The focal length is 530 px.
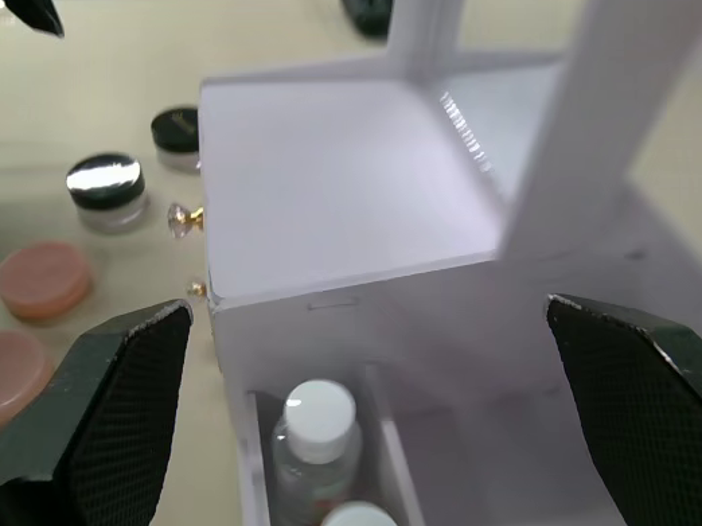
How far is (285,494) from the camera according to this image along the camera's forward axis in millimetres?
204

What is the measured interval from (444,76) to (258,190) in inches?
5.61

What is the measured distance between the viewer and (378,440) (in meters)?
0.215

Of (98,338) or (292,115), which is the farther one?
(292,115)

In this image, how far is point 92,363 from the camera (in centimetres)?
6.7

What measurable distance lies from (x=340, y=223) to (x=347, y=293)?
0.039 meters

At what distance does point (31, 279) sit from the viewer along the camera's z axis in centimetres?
32.0

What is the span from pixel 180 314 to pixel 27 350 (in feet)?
0.840

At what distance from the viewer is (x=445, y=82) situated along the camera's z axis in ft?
0.993

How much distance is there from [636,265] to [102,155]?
35.0 centimetres

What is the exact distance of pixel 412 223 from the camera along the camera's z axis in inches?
8.90

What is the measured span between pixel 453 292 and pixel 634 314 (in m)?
0.125

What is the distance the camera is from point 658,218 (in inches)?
8.39

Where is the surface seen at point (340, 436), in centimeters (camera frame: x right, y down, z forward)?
(-0.3, 5.6, 17.1)

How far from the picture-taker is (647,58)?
146 mm

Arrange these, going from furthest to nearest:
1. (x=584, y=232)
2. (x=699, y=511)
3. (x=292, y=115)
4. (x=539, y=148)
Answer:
1. (x=292, y=115)
2. (x=584, y=232)
3. (x=539, y=148)
4. (x=699, y=511)

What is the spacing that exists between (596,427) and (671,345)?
22mm

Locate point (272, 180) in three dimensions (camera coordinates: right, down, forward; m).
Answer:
(-0.036, -0.038, 0.241)

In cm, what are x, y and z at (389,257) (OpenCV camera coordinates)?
(1.5, -0.2, 21.2)

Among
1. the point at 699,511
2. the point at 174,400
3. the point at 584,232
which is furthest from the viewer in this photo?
the point at 584,232

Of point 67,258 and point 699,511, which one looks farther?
point 67,258

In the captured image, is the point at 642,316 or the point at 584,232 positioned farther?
the point at 584,232

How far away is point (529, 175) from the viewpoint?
0.176m
